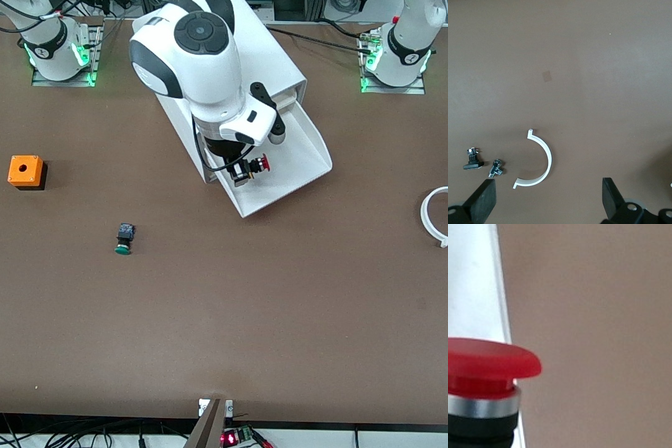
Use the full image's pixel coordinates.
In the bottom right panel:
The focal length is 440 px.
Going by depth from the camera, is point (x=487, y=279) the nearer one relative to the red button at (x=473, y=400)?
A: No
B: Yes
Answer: A
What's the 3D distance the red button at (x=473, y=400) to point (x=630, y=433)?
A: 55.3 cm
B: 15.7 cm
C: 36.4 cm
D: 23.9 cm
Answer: C
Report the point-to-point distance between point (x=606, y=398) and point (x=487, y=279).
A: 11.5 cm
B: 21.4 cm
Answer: B
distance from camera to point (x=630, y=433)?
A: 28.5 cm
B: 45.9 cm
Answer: B
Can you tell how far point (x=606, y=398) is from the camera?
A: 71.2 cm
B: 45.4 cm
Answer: B
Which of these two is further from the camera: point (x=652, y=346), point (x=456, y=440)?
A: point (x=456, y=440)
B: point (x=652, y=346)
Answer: B
